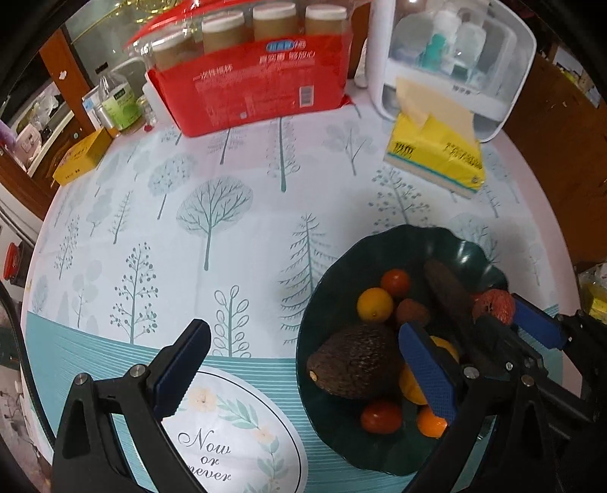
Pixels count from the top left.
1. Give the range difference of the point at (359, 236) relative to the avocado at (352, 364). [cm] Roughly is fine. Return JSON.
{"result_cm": 10}
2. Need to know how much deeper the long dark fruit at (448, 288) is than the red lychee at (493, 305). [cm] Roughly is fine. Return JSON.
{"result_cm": 7}
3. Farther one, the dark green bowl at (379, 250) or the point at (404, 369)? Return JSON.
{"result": "dark green bowl at (379, 250)"}
